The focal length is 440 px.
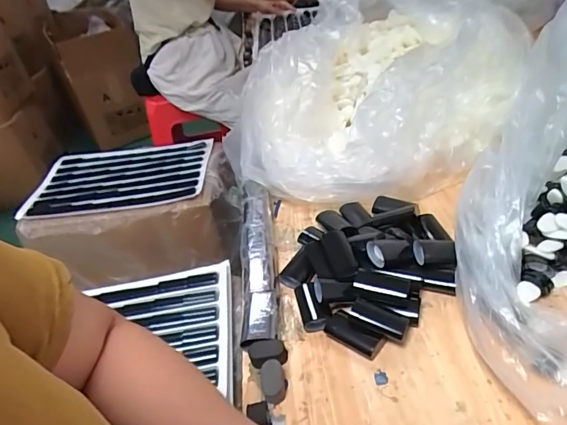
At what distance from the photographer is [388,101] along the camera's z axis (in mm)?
579

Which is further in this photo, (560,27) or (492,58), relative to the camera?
(492,58)

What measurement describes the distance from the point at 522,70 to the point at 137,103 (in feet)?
7.18

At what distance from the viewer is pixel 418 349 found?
0.43 m

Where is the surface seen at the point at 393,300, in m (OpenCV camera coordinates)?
(0.117, 0.094, 0.456)

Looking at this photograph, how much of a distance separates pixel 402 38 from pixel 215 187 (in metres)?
0.64

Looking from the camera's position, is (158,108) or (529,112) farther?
(158,108)

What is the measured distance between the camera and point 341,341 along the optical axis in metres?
0.45

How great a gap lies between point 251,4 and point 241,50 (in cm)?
17.3

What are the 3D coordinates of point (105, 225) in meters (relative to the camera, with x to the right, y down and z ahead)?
(-0.489, 0.036, 1.246)

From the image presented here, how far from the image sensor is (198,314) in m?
0.83

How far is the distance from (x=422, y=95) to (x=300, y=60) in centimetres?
22.8

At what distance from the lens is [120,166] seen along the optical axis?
1434 millimetres

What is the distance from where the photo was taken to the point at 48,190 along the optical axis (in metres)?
1.37

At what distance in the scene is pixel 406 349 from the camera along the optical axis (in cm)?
43.3

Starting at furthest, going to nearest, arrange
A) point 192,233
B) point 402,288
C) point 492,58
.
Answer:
1. point 192,233
2. point 492,58
3. point 402,288

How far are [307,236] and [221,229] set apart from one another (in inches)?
28.81

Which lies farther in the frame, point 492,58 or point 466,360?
point 492,58

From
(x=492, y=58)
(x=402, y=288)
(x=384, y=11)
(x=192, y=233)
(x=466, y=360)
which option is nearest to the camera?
(x=466, y=360)

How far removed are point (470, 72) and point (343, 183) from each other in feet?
0.99

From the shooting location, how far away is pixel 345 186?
57.1 cm

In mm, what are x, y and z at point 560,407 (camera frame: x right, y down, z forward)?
(217, 153, 325)

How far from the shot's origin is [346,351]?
17.54 inches
